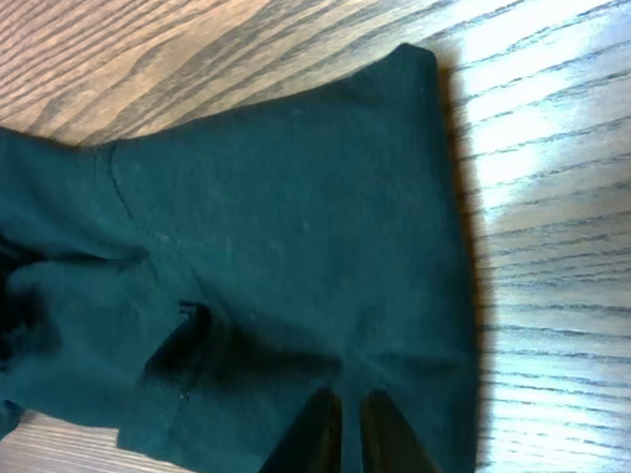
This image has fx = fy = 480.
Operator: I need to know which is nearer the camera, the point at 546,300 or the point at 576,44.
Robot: point at 576,44
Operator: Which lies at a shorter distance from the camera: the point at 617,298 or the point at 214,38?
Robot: point at 617,298
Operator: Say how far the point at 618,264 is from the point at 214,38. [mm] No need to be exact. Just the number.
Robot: 166
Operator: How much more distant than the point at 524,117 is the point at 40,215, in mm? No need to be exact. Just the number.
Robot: 124
